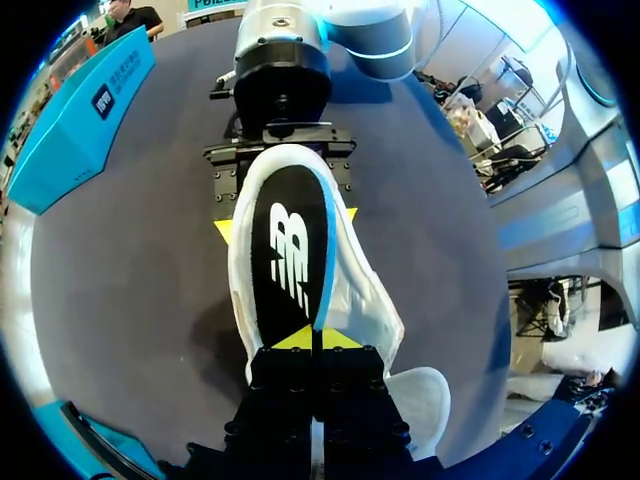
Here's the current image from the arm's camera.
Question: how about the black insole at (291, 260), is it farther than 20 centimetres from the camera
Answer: no

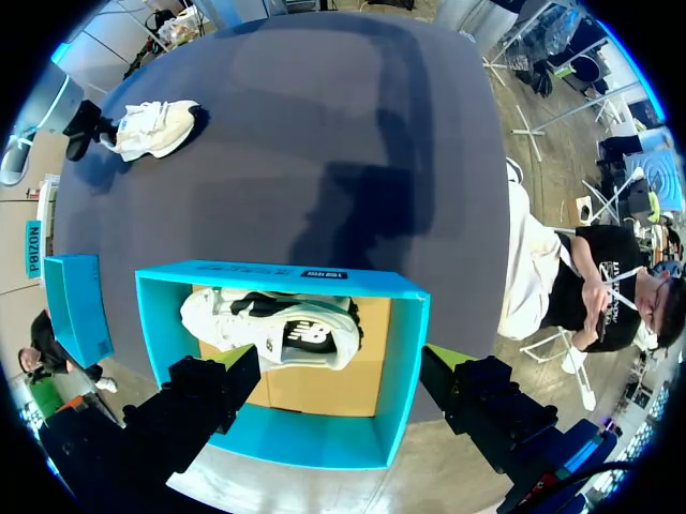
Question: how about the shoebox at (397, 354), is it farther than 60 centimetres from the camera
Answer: no

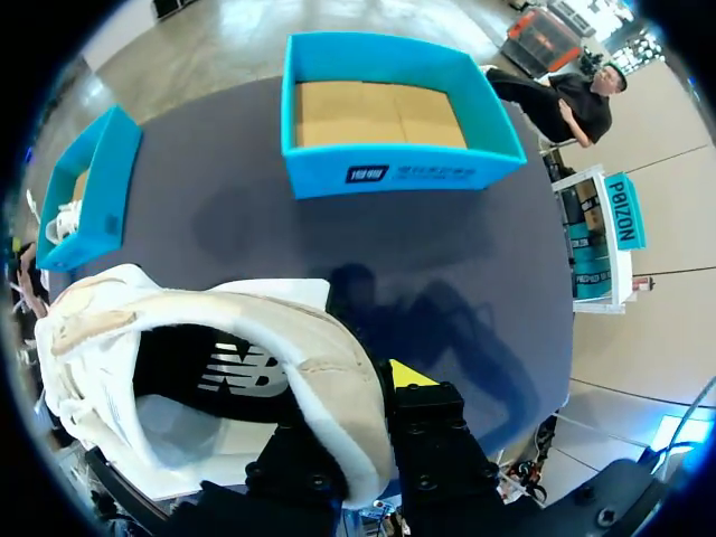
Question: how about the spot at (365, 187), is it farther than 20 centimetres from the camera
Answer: yes

